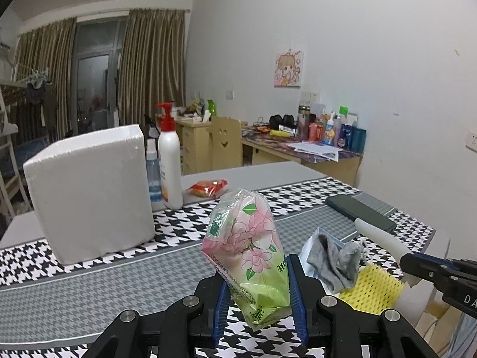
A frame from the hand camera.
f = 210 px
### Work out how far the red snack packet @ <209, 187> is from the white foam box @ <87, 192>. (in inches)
10.6 inches

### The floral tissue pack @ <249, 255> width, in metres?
0.034 metres

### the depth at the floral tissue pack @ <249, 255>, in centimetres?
10.2 centimetres

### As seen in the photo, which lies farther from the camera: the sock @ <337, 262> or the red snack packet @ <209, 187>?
The red snack packet

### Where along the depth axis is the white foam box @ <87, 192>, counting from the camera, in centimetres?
20.5 centimetres

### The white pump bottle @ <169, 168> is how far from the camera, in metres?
0.358 metres

